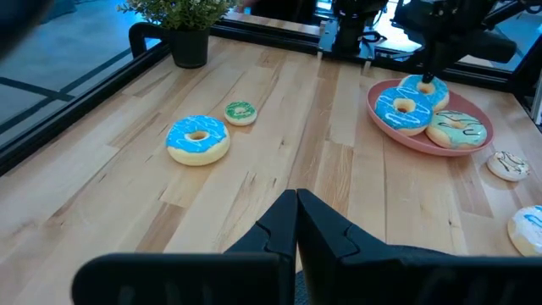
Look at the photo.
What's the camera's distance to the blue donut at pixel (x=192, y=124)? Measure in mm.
381mm
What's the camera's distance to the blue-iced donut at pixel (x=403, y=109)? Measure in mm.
451mm
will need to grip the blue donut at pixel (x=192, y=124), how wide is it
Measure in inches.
3.1in
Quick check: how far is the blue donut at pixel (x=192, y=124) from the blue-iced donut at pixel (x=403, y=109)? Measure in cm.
33.6cm
